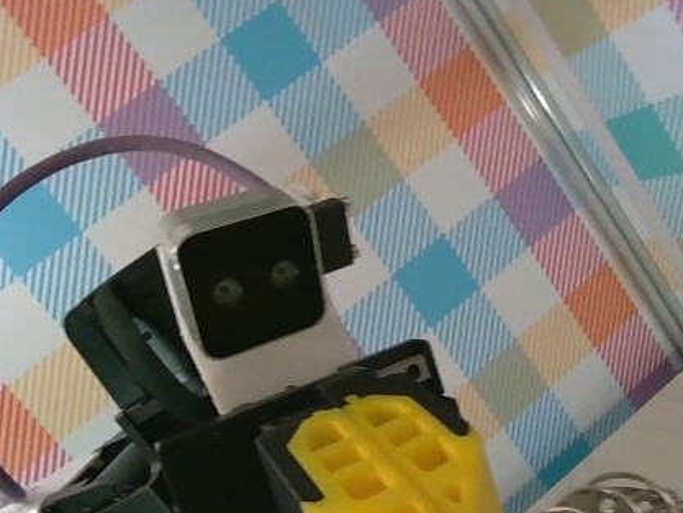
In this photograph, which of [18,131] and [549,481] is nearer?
[18,131]

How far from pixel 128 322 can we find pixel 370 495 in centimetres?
14.4

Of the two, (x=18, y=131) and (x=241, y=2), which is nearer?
(x=18, y=131)

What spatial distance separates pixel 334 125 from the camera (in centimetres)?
81.2

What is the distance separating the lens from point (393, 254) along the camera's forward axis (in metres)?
0.823

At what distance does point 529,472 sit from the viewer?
85.7 centimetres

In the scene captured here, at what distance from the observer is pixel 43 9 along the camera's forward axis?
0.750m

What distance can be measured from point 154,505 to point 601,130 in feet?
2.314

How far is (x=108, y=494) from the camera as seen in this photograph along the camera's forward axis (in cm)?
29.5

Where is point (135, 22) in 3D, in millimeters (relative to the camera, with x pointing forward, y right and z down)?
(769, -235, -266)

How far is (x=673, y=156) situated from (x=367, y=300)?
0.393 meters

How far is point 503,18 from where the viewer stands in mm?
827

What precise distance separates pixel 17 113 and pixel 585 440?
0.828 metres

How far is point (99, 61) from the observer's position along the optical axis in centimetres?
76.0

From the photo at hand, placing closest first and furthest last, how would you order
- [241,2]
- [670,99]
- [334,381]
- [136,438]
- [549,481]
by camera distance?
1. [334,381]
2. [136,438]
3. [670,99]
4. [241,2]
5. [549,481]

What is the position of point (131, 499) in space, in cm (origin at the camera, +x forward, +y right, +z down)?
(28.5, -9.4, 10.9)

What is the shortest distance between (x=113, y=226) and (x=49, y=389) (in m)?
0.200

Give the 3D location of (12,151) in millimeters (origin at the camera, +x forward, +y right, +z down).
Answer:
(740, -364, -115)

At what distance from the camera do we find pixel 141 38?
770mm

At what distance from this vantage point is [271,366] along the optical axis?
0.201 m

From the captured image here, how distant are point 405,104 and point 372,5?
0.125 m

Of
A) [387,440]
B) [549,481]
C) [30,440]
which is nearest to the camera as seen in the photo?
[387,440]

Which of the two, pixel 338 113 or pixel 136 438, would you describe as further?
pixel 338 113
